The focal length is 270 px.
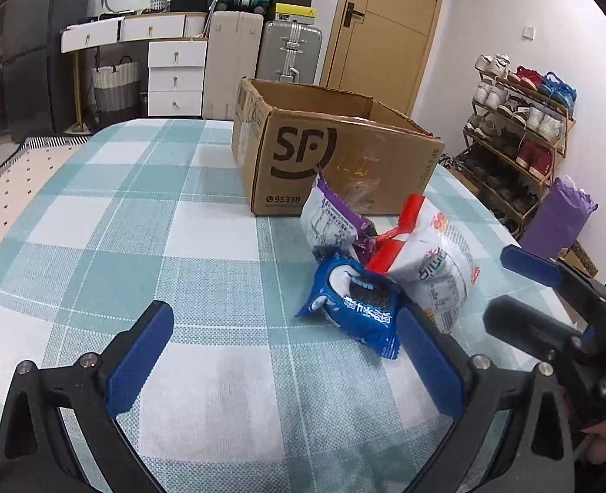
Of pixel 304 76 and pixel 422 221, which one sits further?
pixel 304 76

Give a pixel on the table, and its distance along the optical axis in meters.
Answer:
(118, 222), 0.200 meters

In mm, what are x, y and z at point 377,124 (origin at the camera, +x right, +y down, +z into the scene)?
(68, -106, 213)

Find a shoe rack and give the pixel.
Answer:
(518,126)

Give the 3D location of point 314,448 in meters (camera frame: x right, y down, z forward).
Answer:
(0.008, 0.109, 0.115)

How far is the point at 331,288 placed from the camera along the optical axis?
0.558 feet

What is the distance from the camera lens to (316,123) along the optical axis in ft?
0.64

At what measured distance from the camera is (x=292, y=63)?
4.328ft

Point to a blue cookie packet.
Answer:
(353, 300)

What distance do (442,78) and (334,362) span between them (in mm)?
2708

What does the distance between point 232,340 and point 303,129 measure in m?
0.16

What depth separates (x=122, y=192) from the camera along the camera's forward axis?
0.23m

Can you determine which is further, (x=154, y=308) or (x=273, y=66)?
(x=273, y=66)

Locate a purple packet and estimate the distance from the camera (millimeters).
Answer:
[329,222], 178 millimeters

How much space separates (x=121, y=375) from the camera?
0.198 ft

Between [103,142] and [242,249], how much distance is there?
1.022ft

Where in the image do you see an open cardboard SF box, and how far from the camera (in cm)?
[336, 161], 22.3 cm

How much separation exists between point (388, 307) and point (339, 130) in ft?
0.46

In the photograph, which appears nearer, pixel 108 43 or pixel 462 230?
pixel 462 230

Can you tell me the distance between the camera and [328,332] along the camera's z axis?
0.17 metres

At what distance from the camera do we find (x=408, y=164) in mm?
248

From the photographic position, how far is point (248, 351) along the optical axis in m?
0.15
